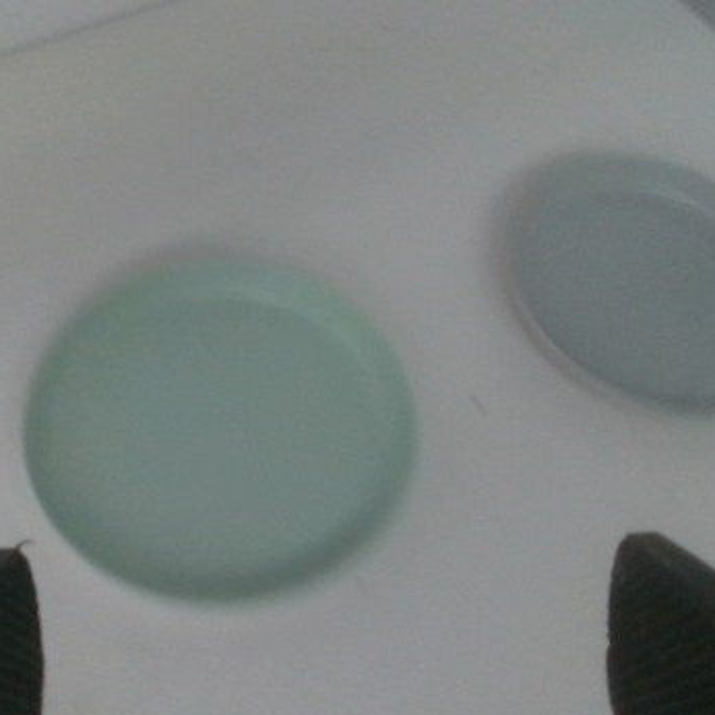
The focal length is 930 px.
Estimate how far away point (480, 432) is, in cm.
50.2
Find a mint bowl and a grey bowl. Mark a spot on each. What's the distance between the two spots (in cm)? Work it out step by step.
Mint bowl: pixel (220, 428), depth: about 47.9 cm
Grey bowl: pixel (656, 280), depth: about 57.3 cm
Offset across the image: about 27.3 cm
Depth offset = 57.3 - 47.9 = 9.4 cm
Straight-line distance = sqrt(offset across the image^2 + depth offset^2) = sqrt(27.3^2 + 9.4^2) = 28.9 cm
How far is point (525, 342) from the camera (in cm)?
53.8
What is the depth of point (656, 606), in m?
0.104
